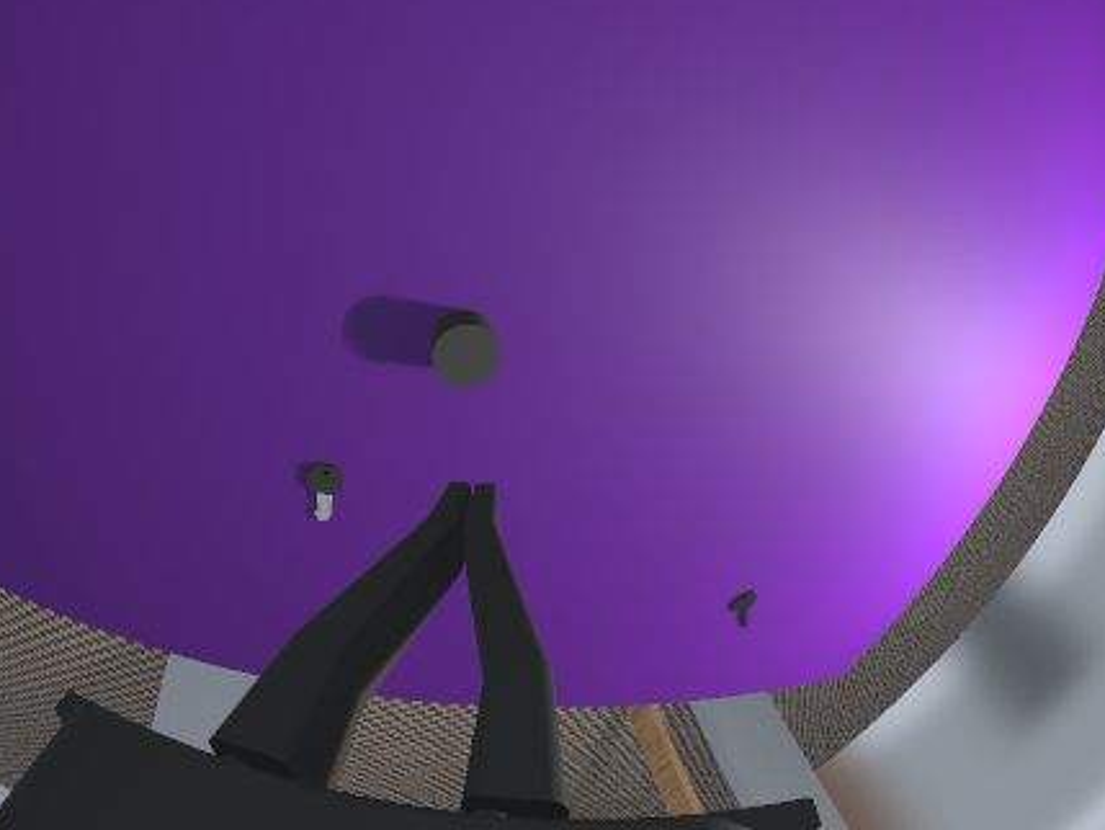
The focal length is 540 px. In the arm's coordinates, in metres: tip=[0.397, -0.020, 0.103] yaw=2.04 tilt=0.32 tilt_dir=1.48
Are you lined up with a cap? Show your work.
Cap: at (464, 349)
Spot straight below the gripper: (447, 362)
Offset right in the image ≈ 0.009 m
Offset up in the image ≈ 0.006 m
Image right, in the arm's axes = (cos(yaw), sin(yaw)) = (cos(2.04), sin(2.04)) = (-0.452, 0.892)
Image up, in the arm's axes = (-sin(yaw), cos(yaw)) = (-0.892, -0.452)
Move = offset right · image right + offset up · image up = 0.009 · (-0.452, 0.892) + 0.006 · (-0.892, -0.452) = (-0.009, 0.005) m
New position = tip + move = (0.397, -0.020) + (-0.009, 0.005) = (0.388, -0.015) m
Length of the move = √((-0.009)² + 0.005²) = 0.010 m
Lined up (within 0.02 m)? 0.010 < 0.02, so yes
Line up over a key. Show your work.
Key: at (325, 485)
Spot straight below the gripper: (447, 362)
Offset right in the image ≈ -0.069 m
Offset up in the image ≈ -0.072 m
Image right, in the arm's axes = (cos(yaw), sin(yaw)) = (cos(2.04), sin(2.04)) = (-0.452, 0.892)
Image up, in the arm's axes = (-sin(yaw), cos(yaw)) = (-0.892, -0.452)
Move = offset right · image right + offset up · image up = -0.069 · (-0.452, 0.892) + (-0.072) · (-0.892, -0.452) = (0.095, -0.029) m
New position = tip + move = (0.397, -0.020) + (0.095, -0.029) = (0.492, -0.049) m
Length of the move = √(0.095² + (-0.029)²) = 0.099 m
Already lined up (within 0.02 m)? 0.099 ≥ 0.02, so no
